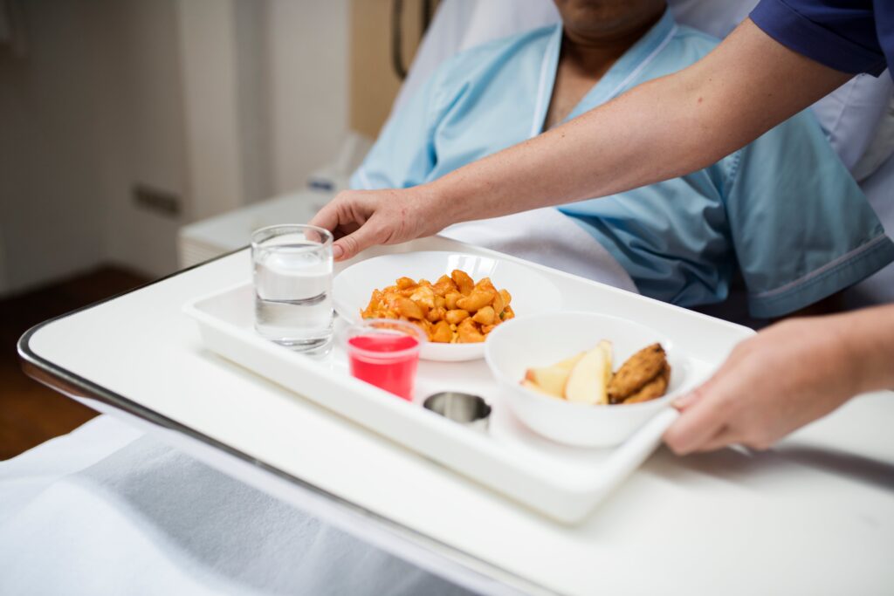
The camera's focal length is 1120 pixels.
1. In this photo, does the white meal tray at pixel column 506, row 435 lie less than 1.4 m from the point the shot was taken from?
yep
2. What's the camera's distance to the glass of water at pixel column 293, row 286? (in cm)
That's 86.9 cm.
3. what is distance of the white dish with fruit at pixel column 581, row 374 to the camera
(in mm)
Roughly 795 mm from the viewpoint.
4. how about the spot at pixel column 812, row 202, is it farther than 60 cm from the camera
yep
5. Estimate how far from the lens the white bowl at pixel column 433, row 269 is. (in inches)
Around 40.0 in.
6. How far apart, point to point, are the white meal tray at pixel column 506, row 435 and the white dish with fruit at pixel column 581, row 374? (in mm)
approx 69 mm
